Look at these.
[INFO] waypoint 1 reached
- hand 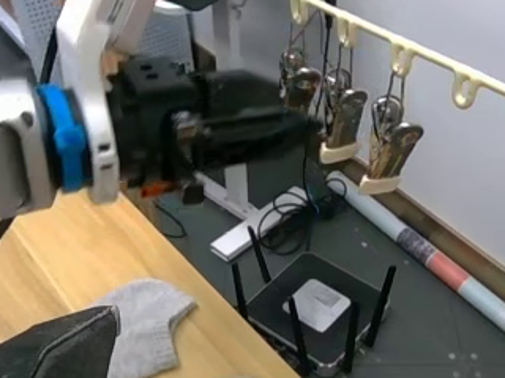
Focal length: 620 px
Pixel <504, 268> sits 1316 millimeters from the camera.
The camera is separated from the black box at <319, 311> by 1240 millimeters.
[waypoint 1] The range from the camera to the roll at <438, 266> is 1395 millimeters.
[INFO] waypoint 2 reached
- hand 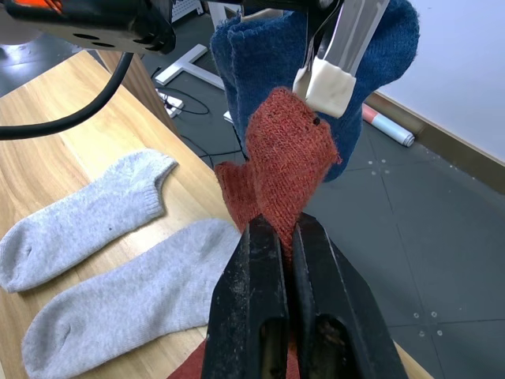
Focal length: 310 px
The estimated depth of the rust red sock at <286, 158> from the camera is 88 millimeters.
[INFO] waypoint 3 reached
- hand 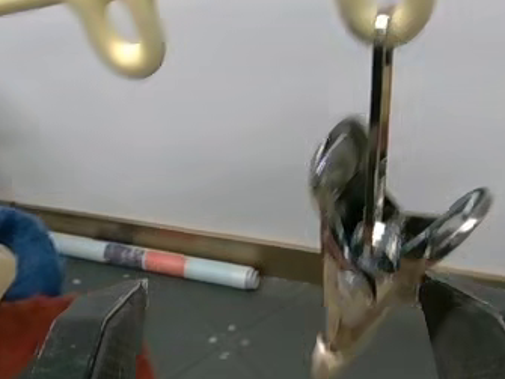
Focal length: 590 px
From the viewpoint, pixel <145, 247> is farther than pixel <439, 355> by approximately 1044 millimeters.
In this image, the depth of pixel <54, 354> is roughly 73 millimeters.
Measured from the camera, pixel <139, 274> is 1124 millimeters away.
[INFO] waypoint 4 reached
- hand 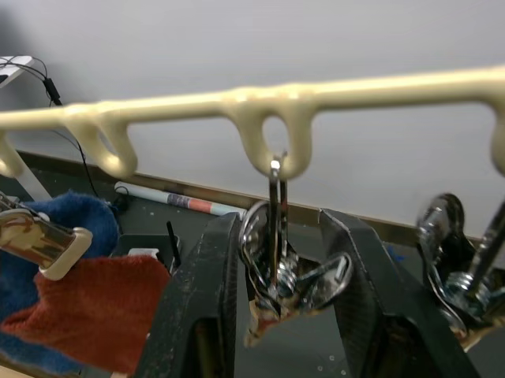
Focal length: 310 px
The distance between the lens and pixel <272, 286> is 88 millimeters.
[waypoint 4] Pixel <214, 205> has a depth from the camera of 1091 millimeters.
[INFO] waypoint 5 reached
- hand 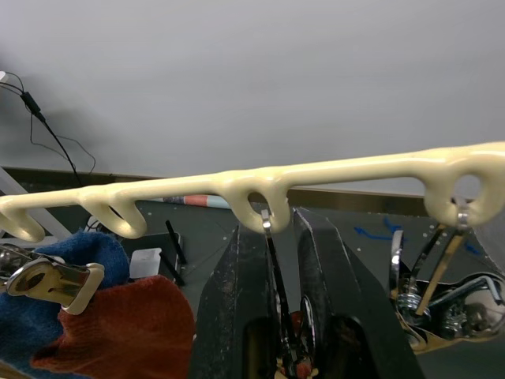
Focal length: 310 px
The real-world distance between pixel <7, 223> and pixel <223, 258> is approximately 73 millimeters.
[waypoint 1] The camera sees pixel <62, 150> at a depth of 284 millimeters.
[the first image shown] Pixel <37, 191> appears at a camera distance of 290 millimeters.
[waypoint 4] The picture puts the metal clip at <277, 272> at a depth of 90 millimeters.
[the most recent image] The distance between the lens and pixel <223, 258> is 74 millimeters.
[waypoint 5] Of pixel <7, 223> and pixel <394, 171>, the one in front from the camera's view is pixel <394, 171>.
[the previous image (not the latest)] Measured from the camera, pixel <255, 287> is 91 millimeters away.
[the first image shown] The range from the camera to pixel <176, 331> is 463 millimeters.
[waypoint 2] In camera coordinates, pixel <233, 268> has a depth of 71 millimeters.
